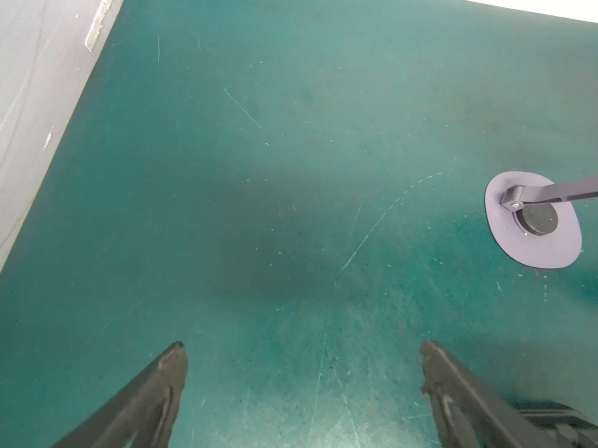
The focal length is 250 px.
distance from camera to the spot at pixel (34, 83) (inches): 9
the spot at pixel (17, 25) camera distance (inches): 8
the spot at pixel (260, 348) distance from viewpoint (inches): 7
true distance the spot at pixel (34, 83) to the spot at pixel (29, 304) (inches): 7
